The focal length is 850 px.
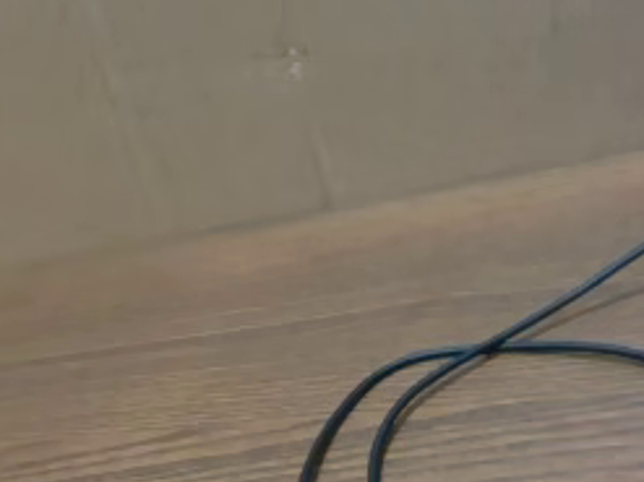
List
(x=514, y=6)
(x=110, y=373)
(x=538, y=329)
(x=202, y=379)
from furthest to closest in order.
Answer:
(x=514, y=6)
(x=110, y=373)
(x=202, y=379)
(x=538, y=329)

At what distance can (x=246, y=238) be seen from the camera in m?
0.648

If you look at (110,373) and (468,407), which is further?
(110,373)

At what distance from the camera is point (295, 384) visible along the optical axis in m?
0.456

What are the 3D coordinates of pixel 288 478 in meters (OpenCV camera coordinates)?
(-0.016, 0.109, 0.391)

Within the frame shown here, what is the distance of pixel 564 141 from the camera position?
0.599 metres

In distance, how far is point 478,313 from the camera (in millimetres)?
470

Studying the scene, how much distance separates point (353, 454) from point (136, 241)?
371mm

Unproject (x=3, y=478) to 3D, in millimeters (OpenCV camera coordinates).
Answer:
(-177, 133, 450)

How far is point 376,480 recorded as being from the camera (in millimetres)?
372

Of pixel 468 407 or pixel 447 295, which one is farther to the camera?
pixel 447 295

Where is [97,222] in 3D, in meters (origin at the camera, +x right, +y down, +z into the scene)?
(-0.192, -0.016, 0.707)

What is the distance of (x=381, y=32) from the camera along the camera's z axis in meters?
0.590

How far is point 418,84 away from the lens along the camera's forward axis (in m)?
0.601

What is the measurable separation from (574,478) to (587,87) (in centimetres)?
30.8

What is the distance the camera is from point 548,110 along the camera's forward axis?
1.938 feet

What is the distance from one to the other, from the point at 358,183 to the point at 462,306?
0.608 feet

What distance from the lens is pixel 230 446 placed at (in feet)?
1.391

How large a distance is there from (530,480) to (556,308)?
0.396 ft

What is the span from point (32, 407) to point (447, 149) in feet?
1.092

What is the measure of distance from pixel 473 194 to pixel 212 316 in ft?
0.653

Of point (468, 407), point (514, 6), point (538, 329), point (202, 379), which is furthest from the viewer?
point (514, 6)

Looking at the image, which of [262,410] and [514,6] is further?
[514,6]
